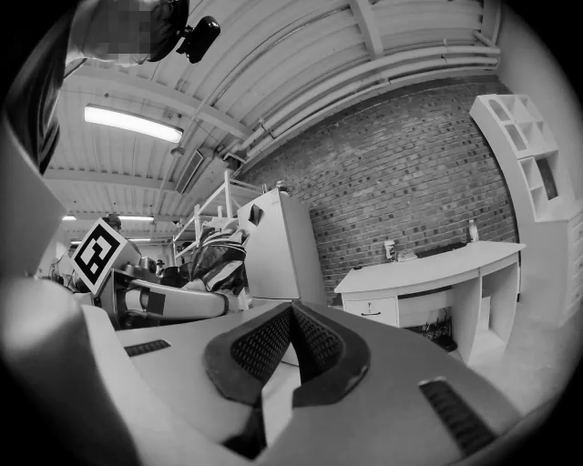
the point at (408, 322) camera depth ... 0.9 meters
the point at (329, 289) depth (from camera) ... 1.4 meters
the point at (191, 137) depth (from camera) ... 1.6 meters
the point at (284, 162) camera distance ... 1.8 meters
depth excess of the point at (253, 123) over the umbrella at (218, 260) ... 1.5 meters
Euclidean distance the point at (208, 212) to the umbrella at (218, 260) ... 2.1 meters
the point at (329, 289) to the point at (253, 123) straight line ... 2.4 meters
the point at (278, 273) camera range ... 1.0 meters
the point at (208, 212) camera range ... 1.9 meters
